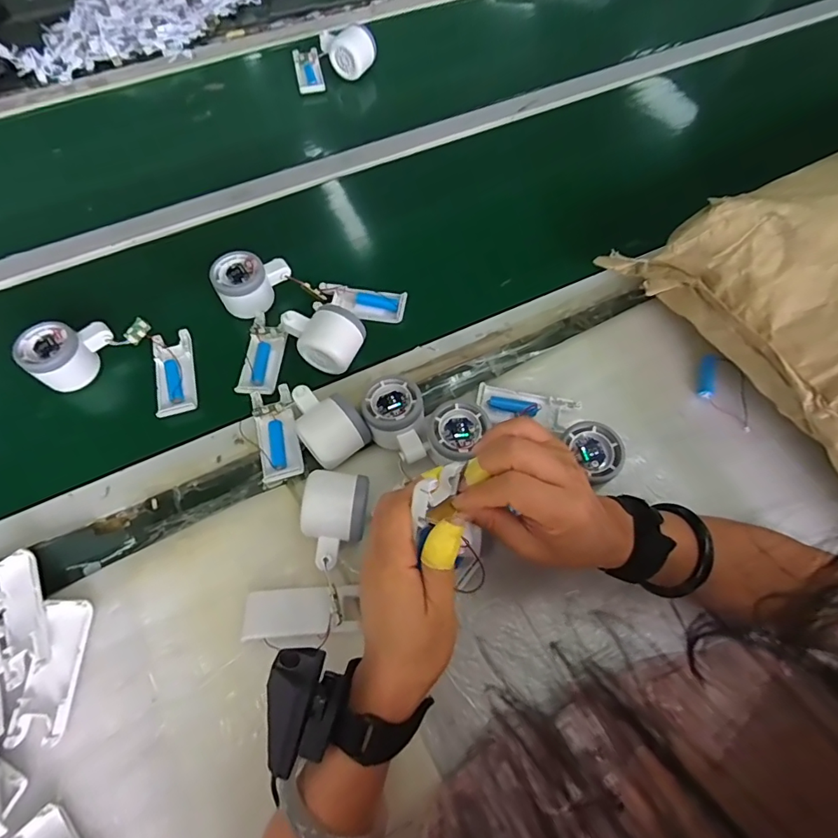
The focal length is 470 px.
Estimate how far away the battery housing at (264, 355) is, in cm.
52.9
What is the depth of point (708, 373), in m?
0.508
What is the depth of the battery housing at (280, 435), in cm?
48.3
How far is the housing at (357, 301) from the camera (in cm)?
56.3
